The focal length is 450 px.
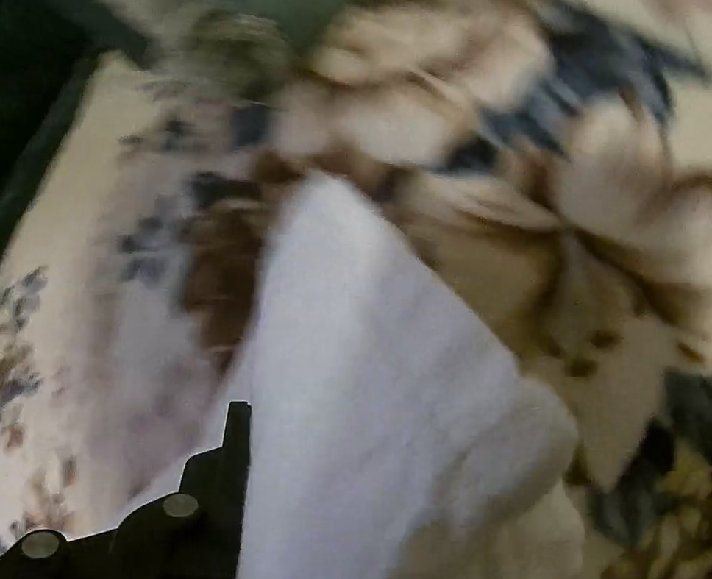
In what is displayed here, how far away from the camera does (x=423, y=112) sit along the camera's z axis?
0.731 ft

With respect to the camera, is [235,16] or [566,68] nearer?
[566,68]

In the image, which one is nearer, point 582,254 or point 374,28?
point 582,254

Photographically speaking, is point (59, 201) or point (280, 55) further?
point (59, 201)

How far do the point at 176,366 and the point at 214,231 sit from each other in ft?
0.284

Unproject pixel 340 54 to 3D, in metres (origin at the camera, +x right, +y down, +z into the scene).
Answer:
(-0.004, -0.149, 0.262)

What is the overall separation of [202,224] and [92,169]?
0.639 feet

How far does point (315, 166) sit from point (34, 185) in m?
0.387

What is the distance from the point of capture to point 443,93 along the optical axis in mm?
220

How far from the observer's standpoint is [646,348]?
147 millimetres

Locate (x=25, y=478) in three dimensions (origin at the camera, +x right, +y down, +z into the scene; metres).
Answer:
(-0.290, 0.175, 0.302)

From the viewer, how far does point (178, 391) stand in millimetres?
247

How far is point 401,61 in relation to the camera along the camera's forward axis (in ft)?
0.780

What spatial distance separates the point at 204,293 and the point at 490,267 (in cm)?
16.4

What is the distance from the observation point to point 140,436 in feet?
0.827

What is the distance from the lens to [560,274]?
0.171 metres

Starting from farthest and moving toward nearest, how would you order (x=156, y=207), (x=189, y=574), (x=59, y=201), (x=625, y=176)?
(x=59, y=201)
(x=156, y=207)
(x=625, y=176)
(x=189, y=574)

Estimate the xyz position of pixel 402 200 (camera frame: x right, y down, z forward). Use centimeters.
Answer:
(2.3, -4.2, 21.5)

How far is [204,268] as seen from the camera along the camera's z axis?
26.4 cm

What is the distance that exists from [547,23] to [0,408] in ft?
1.840

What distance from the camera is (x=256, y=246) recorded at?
0.250m

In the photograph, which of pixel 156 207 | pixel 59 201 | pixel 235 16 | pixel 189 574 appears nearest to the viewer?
pixel 189 574

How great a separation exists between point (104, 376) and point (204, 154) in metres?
0.176
